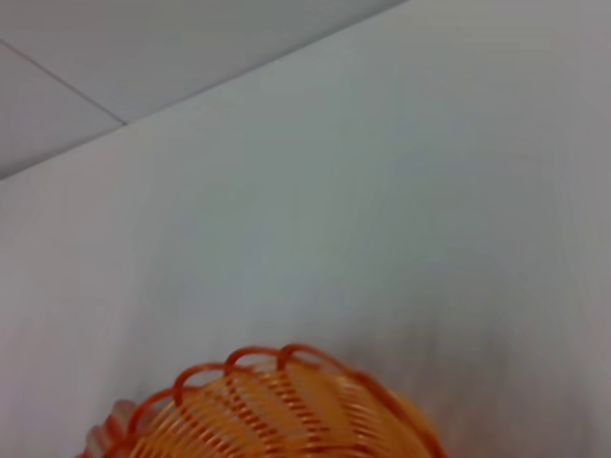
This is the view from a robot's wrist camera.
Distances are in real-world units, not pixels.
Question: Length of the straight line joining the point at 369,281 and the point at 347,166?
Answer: about 7.8 cm

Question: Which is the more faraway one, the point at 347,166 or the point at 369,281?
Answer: the point at 347,166

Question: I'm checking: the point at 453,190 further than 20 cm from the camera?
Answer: yes

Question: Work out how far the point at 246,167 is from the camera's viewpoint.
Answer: about 39.3 cm

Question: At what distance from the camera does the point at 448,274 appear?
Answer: about 26.1 cm

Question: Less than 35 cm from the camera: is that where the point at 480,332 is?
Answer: yes

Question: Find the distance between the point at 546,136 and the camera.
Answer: about 26.0 cm

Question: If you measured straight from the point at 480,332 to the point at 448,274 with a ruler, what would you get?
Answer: about 3.2 cm

